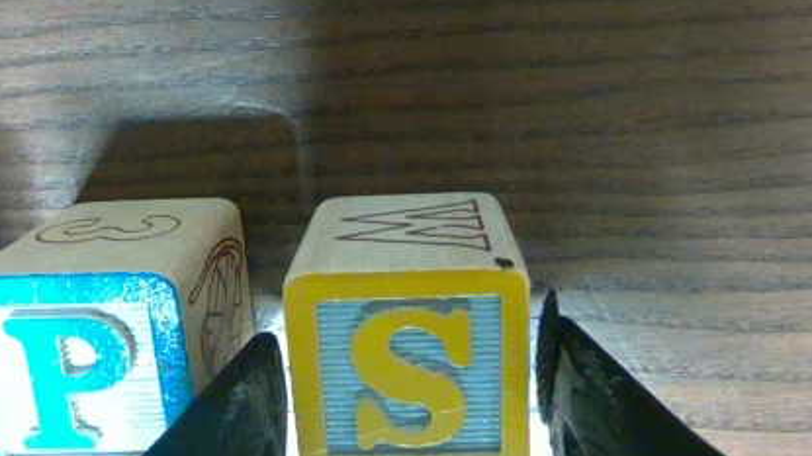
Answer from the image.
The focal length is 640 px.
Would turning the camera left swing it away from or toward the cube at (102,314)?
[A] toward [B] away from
[A]
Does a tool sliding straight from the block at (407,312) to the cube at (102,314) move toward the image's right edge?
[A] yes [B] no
[B]
